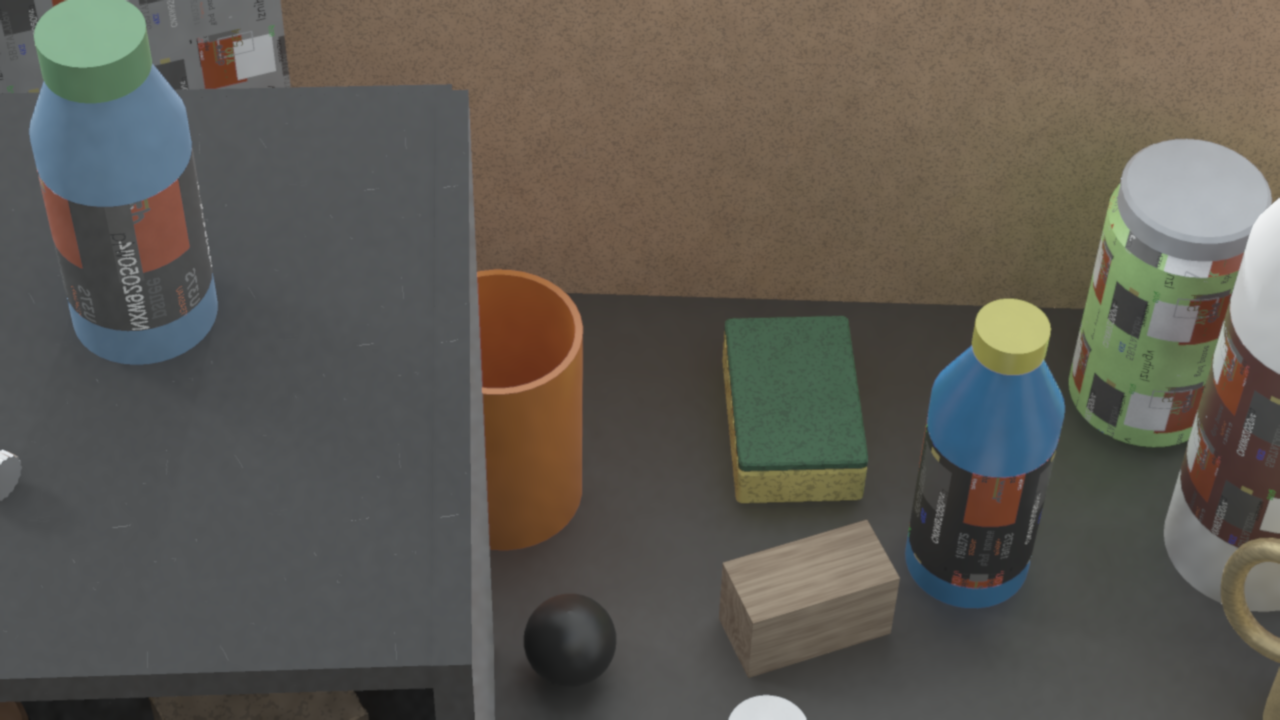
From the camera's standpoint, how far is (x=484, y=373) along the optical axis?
109.7cm

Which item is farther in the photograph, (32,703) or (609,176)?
(609,176)

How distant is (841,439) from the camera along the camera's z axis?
109.3 centimetres

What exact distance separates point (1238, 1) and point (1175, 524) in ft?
0.76

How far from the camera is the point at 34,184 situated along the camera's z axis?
2.544 feet

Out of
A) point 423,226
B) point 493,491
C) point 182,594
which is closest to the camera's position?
point 182,594

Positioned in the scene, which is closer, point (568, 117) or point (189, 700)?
point (189, 700)

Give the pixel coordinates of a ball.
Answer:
(570, 640)

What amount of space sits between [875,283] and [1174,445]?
6.45 inches

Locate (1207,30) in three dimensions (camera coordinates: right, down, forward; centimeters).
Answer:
(24.9, -14.4, 105.6)

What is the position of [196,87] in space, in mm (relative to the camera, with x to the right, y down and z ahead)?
(-184, -113, 1002)

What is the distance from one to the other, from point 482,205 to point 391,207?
1.237 feet

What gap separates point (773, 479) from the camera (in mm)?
1091

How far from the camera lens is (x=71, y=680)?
2.138ft

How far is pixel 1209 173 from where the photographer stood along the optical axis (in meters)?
1.05

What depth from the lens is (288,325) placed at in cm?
73.7

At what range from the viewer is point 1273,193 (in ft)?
3.71

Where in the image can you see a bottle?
(986, 461)

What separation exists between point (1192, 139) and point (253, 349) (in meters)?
0.54
